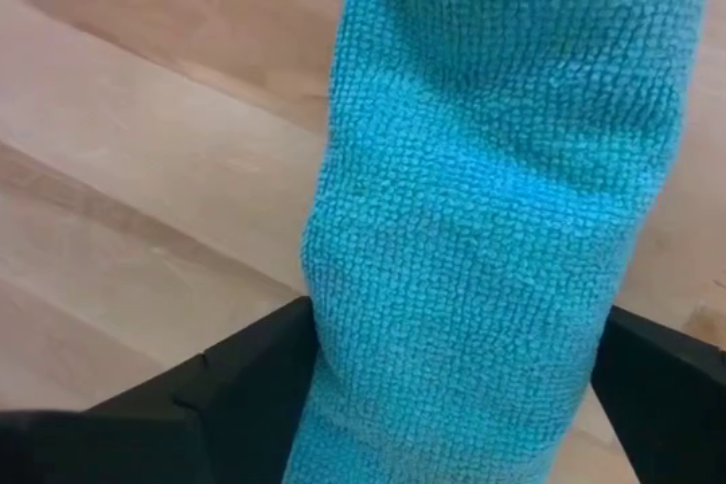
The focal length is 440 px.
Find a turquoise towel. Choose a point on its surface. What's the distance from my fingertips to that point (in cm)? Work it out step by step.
Where the fingertips would meet: at (463, 318), depth ≈ 10.9 cm
Turquoise towel: at (508, 98), depth ≈ 8.1 cm
Ahead = object depth − fingertip depth = 8.1 − 10.9 = -2.8 cm
Right of the fingertips ≈ 0.6 cm
Down from the fingertips ≈ -4.5 cm
Straight-line distance = √(ahead² + right² + down²) = √((-2.8)² + 0.6² + (-4.5)²) = 5.3 cm
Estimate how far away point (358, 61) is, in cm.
8.7
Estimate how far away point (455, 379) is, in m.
0.088
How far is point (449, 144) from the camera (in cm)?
8.4
